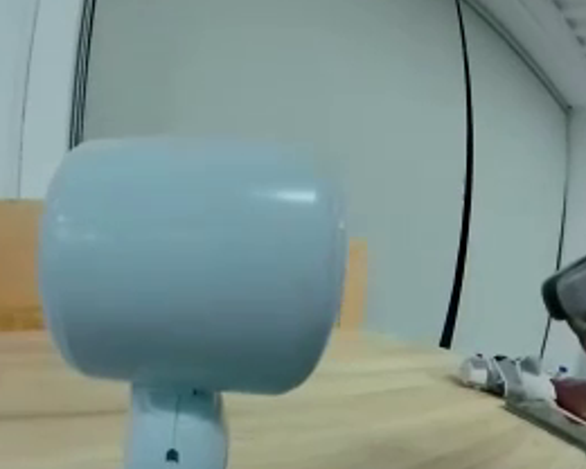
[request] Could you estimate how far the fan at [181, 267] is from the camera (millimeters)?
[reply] 63 millimeters
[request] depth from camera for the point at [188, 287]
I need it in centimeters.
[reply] 6.3 centimeters
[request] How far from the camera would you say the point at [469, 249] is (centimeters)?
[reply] 183.5 centimeters
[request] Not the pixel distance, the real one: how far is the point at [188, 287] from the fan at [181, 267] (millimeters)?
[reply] 4 millimeters
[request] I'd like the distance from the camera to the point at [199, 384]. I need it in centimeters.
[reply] 7.0 centimeters
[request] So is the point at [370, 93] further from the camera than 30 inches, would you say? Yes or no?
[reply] yes
